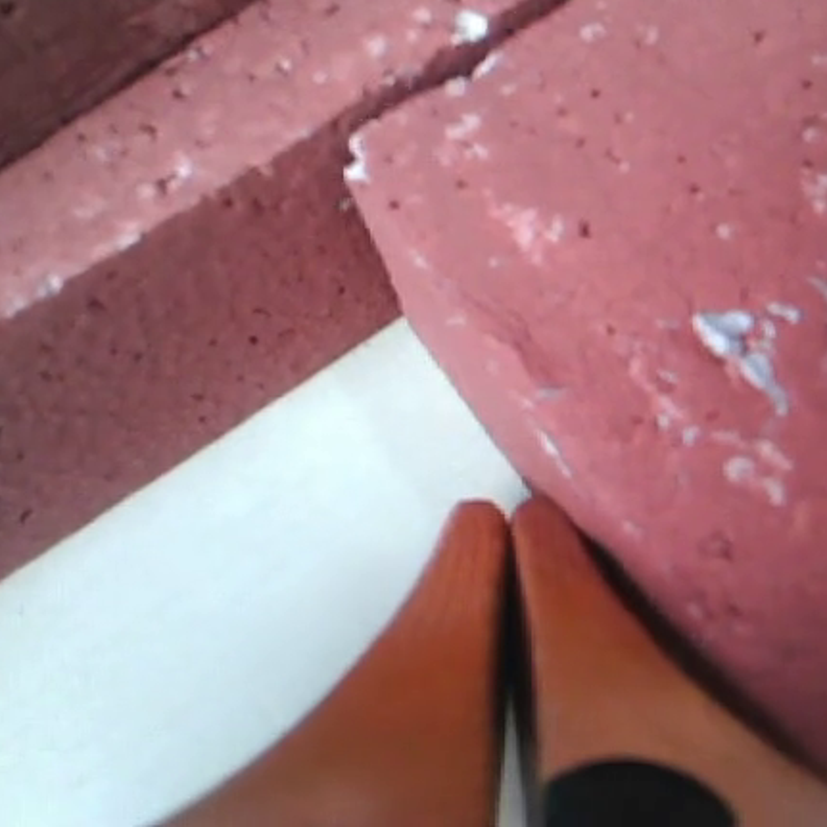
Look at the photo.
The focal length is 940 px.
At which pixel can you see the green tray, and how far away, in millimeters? I'd need a view that shows the green tray, and this one doesn't.
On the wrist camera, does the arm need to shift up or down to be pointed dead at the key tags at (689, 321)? I'd need a view that shows the key tags, and this one doesn't.
